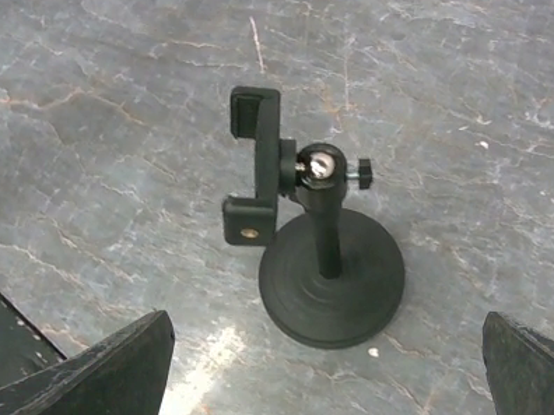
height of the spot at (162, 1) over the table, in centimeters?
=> About 0.0 centimeters
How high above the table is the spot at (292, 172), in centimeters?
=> About 18.0 centimeters
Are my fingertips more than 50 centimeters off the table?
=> No
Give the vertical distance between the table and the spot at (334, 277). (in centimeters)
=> About 2.0 centimeters
